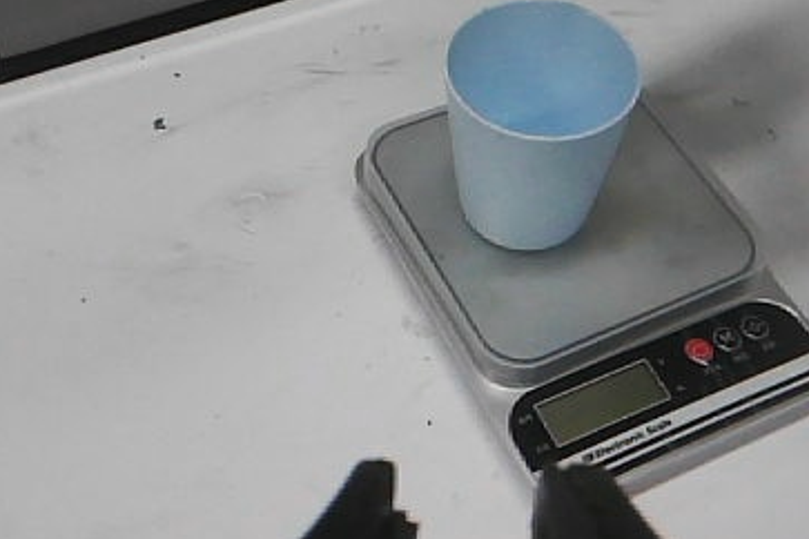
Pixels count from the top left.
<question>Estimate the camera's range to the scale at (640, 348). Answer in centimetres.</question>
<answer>45.4 centimetres</answer>
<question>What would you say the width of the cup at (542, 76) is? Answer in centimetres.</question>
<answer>6.5 centimetres</answer>
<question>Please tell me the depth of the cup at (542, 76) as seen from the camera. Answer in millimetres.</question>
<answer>455 millimetres</answer>
